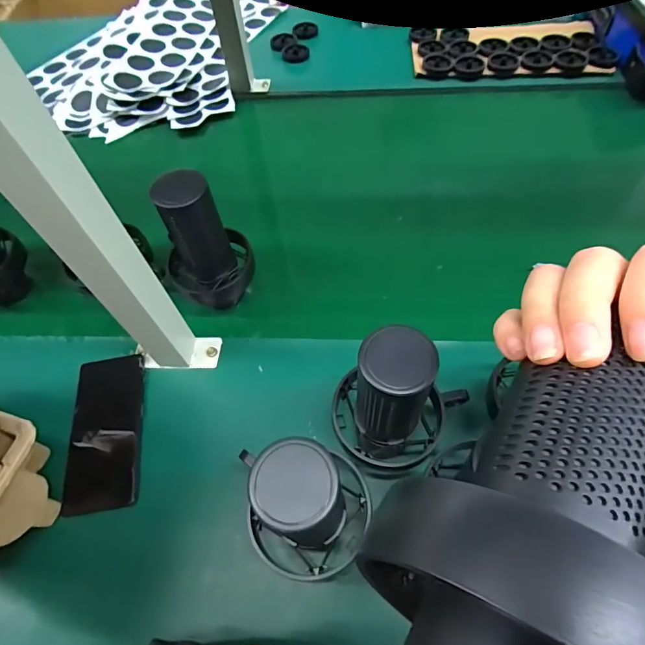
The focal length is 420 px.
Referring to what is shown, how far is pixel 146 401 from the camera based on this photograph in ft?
1.513

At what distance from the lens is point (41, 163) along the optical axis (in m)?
0.252

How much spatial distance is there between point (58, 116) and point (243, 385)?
629mm

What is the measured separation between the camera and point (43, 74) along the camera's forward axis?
2.688 feet

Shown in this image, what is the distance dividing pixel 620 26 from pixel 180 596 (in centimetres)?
103.3

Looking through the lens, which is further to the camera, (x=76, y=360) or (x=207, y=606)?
(x=76, y=360)

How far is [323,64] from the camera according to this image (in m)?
0.794

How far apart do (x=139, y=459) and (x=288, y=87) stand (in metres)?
0.679

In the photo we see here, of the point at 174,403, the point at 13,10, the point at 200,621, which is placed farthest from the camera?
the point at 13,10

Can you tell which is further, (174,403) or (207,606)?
(174,403)

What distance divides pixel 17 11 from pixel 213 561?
4.815 ft

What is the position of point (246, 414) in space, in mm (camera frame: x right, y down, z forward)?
(-82, 99, 453)

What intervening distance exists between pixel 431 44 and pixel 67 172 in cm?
73.2

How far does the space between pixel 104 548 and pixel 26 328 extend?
0.351 m

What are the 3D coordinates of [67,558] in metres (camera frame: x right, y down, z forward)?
(-0.241, 0.223, 0.398)

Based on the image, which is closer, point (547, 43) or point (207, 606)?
point (207, 606)

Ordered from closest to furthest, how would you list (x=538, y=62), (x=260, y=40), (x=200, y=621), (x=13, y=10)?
(x=200, y=621)
(x=538, y=62)
(x=260, y=40)
(x=13, y=10)

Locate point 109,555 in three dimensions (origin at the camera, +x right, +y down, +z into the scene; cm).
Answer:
(-20.3, 22.3, 40.1)

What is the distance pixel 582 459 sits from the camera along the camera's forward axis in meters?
0.127

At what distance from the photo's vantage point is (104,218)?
1.030 feet

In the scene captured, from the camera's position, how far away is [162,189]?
1.294 feet

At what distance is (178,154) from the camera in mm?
716

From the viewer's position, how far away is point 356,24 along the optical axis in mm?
828
